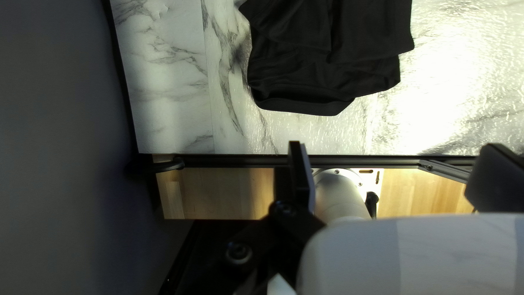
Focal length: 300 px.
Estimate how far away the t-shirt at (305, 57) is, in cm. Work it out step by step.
Physical span ~ 24.8 cm
Edge pixels: (249, 57), (398, 57)
Apparent span = 398 - 249 = 149 px
Distance = focal length * physical span / apparent span = 300 * 24.8 / 149 = 49.9 cm
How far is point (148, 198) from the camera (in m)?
0.69
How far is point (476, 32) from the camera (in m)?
0.48
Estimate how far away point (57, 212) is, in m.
0.42
